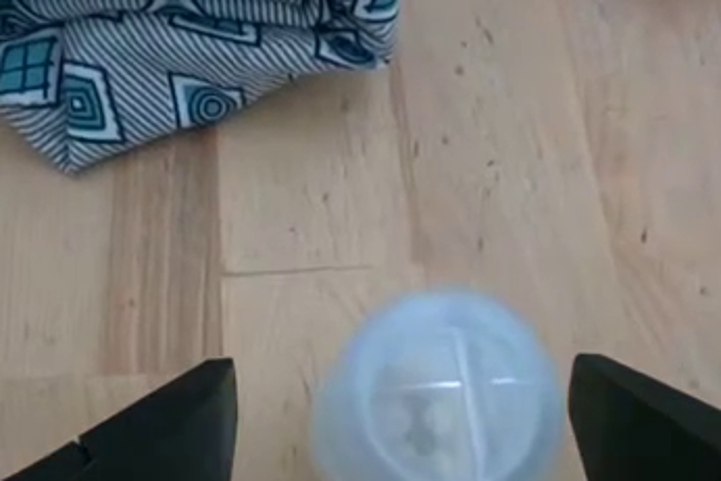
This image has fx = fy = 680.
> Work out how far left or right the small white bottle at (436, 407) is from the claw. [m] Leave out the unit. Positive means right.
0.003
